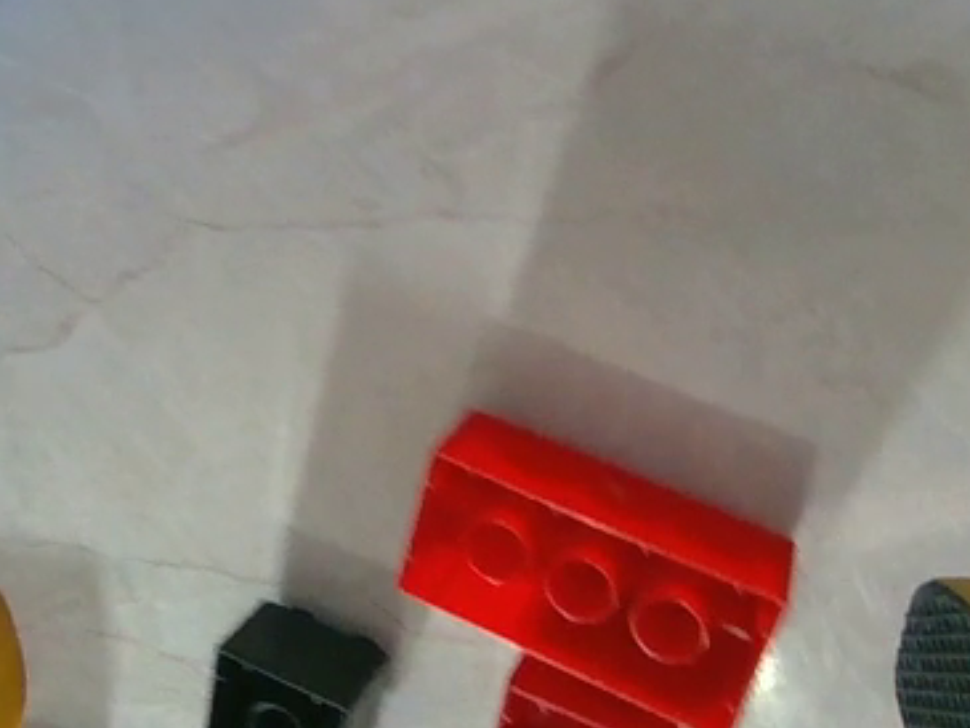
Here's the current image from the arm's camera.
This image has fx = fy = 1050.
**Question:** Suppose a gust pushed the black cube at pixel 301,684 rightward in the camera's view. Would that bring it nearer to the red oblong plastic brick at pixel 620,577 side to side?
**Answer:** yes

**Question:** After rotating the photo 90 degrees counterclockwise, is the black cube at pixel 301,684 lower or higher than the red oblong plastic brick at pixel 620,577?
**Answer:** lower

